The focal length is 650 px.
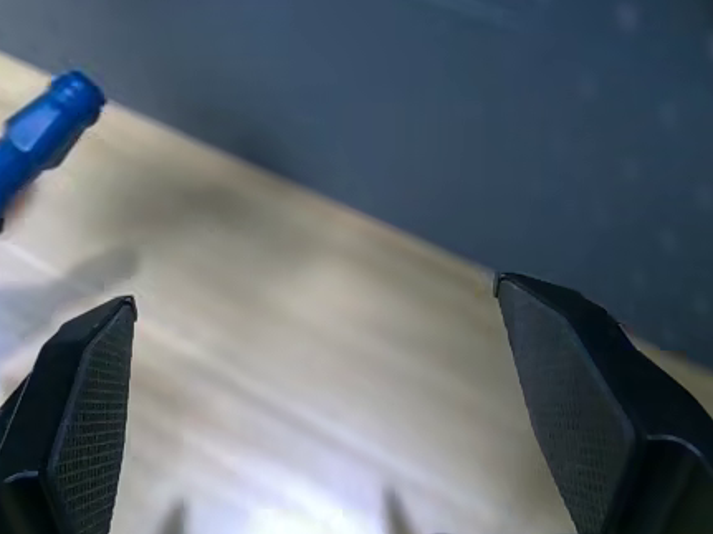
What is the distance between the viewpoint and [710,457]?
80 mm

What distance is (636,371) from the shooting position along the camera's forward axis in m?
0.094

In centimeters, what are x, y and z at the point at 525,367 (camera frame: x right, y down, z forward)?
(3.0, 1.8, 12.1)

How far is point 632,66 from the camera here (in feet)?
0.752

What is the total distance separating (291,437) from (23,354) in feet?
0.402

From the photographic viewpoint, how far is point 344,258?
0.318 meters

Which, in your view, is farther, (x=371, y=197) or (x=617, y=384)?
(x=371, y=197)

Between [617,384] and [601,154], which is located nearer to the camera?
[617,384]

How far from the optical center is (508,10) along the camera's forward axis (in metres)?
0.231

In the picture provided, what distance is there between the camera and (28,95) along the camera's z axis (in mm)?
355

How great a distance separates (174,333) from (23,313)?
0.227ft

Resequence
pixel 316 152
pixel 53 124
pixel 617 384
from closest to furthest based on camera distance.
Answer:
pixel 617 384 < pixel 53 124 < pixel 316 152

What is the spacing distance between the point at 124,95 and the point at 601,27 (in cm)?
24.5

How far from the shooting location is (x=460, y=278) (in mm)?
320

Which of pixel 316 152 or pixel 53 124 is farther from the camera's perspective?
pixel 316 152

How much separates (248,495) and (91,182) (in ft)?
0.581

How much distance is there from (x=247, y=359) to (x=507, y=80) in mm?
156

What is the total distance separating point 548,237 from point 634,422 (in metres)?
0.232

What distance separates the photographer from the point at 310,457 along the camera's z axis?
0.881 ft

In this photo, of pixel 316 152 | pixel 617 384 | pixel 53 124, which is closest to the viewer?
pixel 617 384

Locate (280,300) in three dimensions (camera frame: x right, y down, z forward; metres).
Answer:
(-0.036, 0.016, 0.302)

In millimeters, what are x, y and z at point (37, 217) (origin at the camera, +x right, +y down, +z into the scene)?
(-158, -25, 307)

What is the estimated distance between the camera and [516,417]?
291 millimetres
